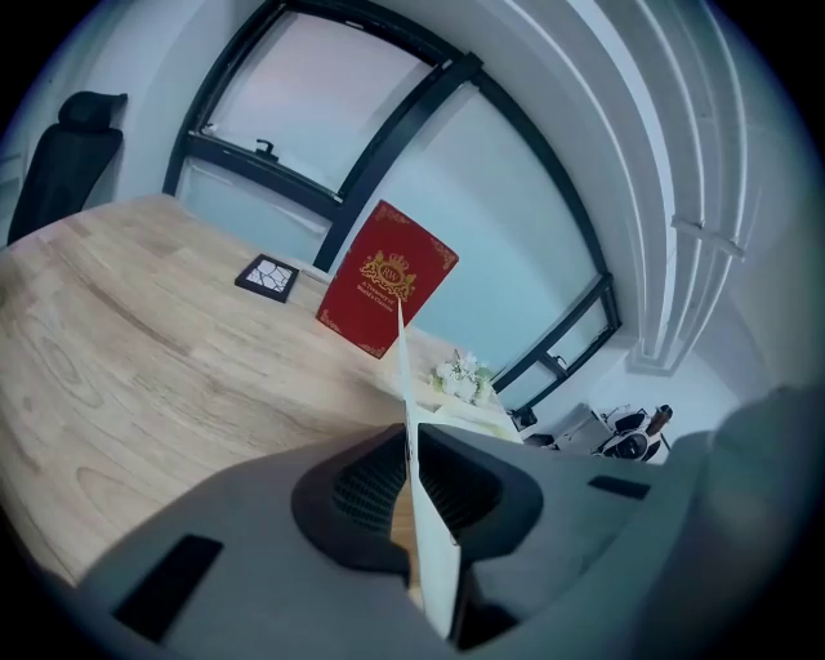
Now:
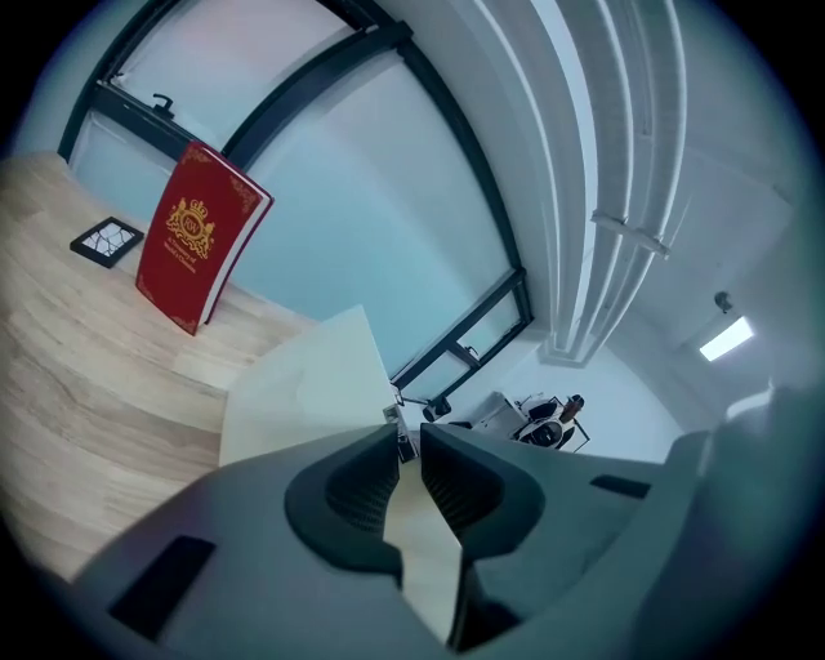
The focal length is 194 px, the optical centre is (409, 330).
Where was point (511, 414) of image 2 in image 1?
[596, 426]
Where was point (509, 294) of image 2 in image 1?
[598, 301]
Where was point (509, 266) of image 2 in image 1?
[596, 272]
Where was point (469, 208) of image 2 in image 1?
[556, 222]
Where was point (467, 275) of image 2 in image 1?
[556, 285]
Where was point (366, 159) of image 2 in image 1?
[465, 190]
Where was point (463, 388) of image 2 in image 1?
[549, 399]
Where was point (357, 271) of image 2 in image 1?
[460, 291]
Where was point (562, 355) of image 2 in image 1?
[650, 362]
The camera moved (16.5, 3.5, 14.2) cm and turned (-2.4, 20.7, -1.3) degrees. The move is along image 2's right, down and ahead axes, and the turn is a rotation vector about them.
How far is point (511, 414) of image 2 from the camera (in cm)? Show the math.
In image 1: (596, 426)
Lens distortion: too large to triangulate
Depth by eye ≈ 238.6 cm
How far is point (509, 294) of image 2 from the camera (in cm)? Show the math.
In image 1: (598, 301)
Lens distortion: too large to triangulate
Depth by eye ≈ 166.7 cm
